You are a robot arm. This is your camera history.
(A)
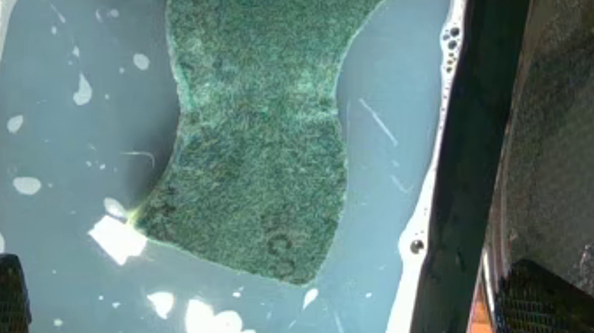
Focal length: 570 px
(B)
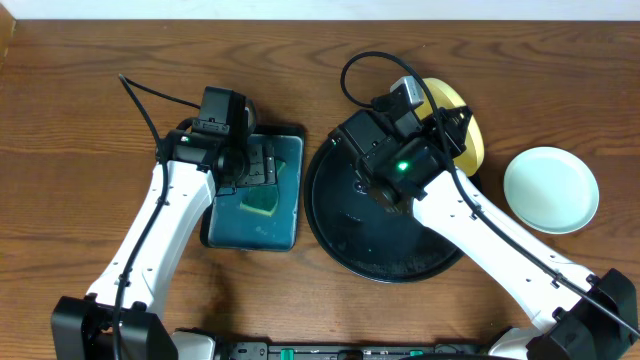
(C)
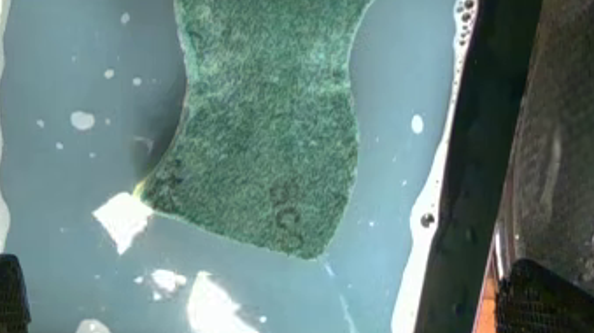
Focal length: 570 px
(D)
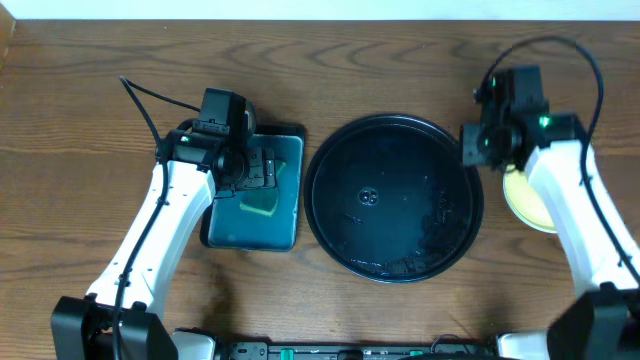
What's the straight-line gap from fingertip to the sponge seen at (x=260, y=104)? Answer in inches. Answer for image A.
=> Around 4.0 inches.
